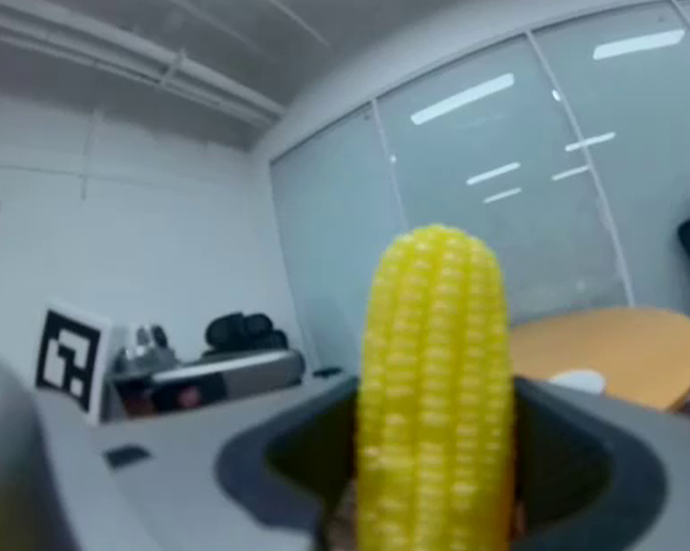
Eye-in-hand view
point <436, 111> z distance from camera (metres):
1.349
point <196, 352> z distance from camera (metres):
1.753
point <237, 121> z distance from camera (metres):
2.389
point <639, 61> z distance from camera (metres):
0.565
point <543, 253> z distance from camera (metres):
1.077
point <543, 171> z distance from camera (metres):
1.023
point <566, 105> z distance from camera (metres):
0.884
